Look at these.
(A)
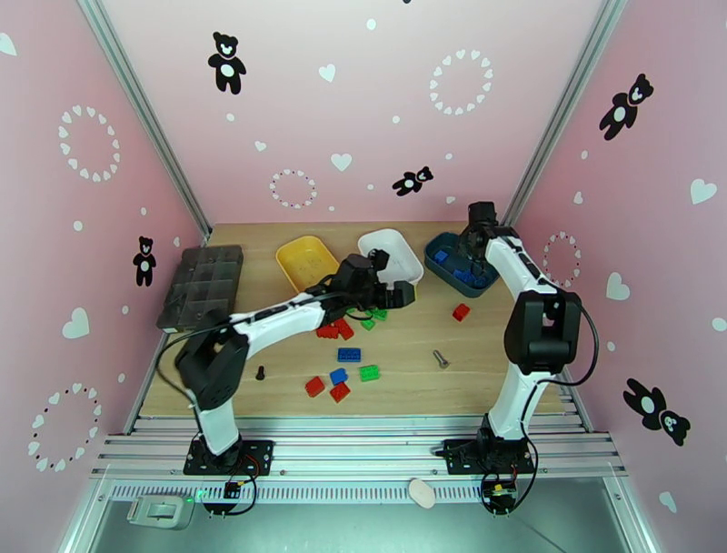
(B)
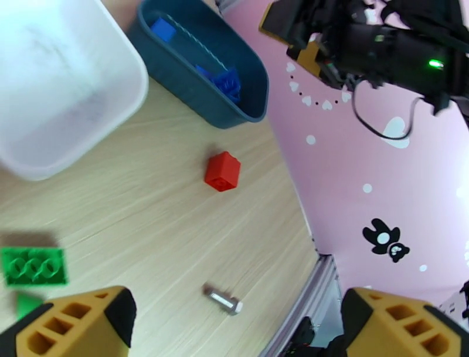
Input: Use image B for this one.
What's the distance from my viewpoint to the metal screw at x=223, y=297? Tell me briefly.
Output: 28.0 centimeters or so.
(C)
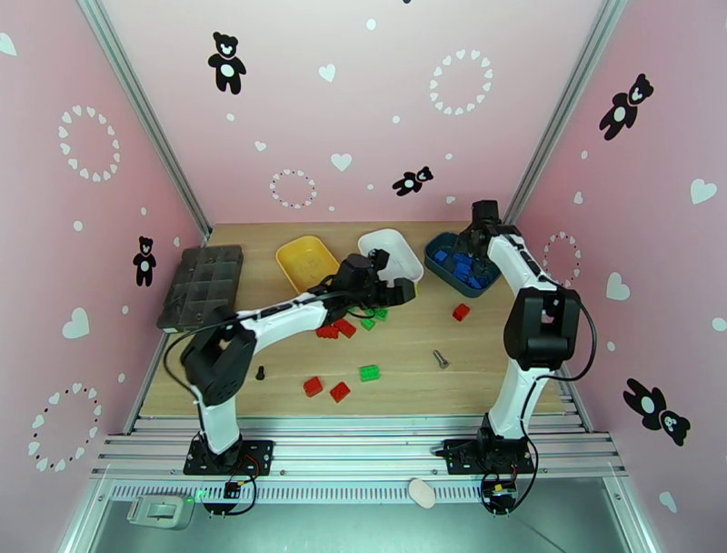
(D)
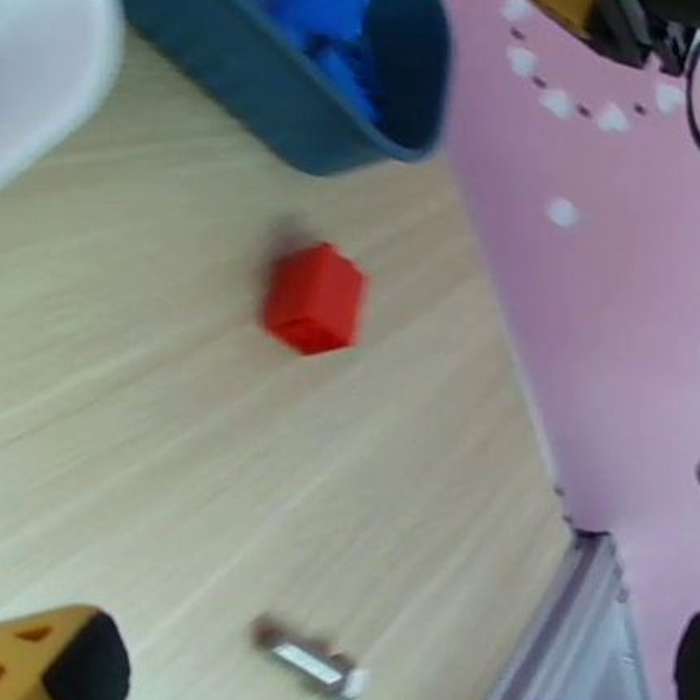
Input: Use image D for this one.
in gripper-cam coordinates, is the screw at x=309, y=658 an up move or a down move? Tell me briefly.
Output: Down, in the image.
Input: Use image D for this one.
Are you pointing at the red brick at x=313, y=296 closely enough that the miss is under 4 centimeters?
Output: No
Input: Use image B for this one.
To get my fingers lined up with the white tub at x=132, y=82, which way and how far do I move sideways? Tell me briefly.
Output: Something like 10.0 centimeters to the left.
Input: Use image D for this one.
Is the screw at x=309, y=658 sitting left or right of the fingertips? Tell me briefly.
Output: Left, I think.
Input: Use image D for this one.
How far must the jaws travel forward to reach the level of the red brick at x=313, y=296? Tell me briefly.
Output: Approximately 21.3 centimeters.
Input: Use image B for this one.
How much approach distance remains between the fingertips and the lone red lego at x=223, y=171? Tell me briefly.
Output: About 22.3 centimeters along the axis.
